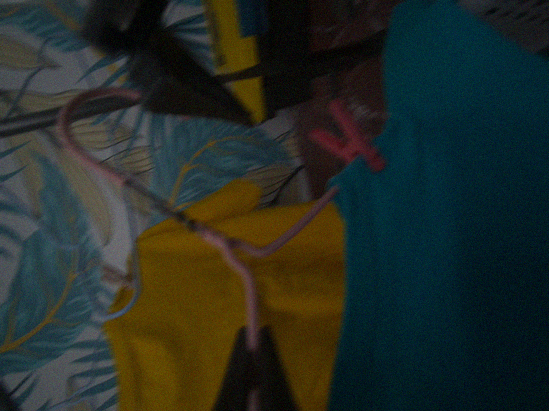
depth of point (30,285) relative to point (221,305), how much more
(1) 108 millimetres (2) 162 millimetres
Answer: (2) 162 millimetres
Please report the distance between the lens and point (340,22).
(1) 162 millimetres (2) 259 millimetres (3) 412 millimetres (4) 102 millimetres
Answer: (3) 412 millimetres
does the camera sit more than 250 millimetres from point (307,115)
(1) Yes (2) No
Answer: (1) Yes
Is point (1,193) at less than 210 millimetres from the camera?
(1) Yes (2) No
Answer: (2) No
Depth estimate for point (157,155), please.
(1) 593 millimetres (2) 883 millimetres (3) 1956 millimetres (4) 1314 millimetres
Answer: (1) 593 millimetres
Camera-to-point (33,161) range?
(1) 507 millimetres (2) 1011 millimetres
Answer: (1) 507 millimetres
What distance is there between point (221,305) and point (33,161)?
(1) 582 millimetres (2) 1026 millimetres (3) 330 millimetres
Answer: (1) 582 millimetres
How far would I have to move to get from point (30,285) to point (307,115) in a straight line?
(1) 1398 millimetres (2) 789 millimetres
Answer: (2) 789 millimetres
